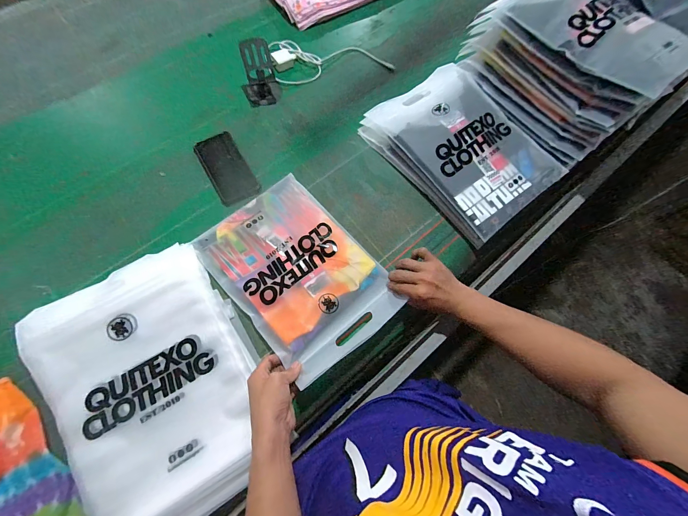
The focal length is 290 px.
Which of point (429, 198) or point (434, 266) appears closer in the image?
point (434, 266)

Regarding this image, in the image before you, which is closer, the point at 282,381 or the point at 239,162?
the point at 282,381

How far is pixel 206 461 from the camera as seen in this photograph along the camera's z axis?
44.4cm

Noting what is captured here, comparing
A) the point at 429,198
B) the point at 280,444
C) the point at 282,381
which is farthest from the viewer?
the point at 429,198

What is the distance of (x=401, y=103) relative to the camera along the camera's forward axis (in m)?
0.65

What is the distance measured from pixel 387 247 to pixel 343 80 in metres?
0.46

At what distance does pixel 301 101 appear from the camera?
69.8cm

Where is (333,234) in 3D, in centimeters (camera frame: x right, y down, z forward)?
(-1.9, -4.5, 56.3)

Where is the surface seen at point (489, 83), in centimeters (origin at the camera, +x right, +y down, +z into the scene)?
(31.6, -37.8, 63.9)

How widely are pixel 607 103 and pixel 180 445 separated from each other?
0.90 meters

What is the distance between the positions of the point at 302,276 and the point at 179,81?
1.840ft

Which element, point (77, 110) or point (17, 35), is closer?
point (77, 110)

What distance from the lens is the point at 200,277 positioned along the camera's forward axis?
0.51 meters

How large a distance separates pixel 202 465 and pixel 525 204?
71.4cm

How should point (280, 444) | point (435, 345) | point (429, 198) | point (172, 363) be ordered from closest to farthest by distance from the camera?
point (280, 444), point (172, 363), point (435, 345), point (429, 198)

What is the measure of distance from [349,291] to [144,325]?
0.34 metres

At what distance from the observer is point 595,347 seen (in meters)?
0.38

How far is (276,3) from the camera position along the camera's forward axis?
78.1 cm

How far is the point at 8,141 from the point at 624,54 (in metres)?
1.14

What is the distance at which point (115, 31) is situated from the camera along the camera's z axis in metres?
0.73

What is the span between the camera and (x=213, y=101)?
0.67 metres

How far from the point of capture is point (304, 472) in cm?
39.9

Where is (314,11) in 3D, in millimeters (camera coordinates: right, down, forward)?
(-75, -625, 748)
